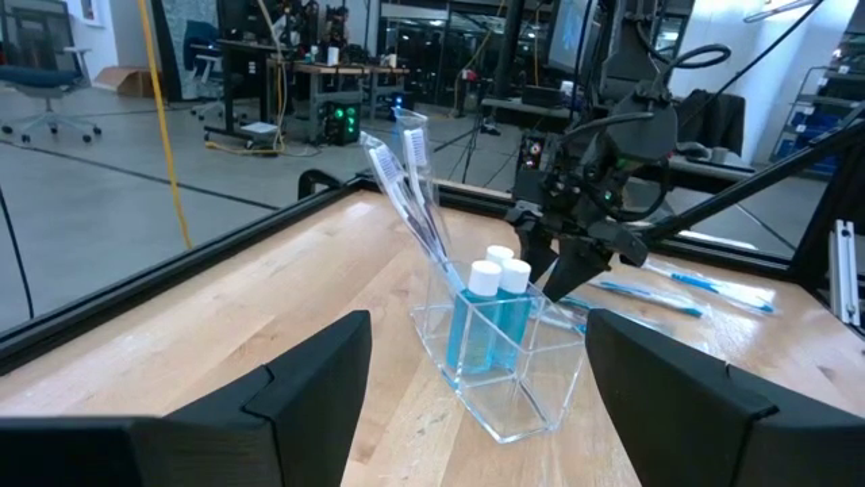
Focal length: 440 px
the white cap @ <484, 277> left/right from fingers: 1.0 inches to the right
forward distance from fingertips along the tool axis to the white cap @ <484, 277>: 8.3 inches
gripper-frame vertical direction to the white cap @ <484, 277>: down
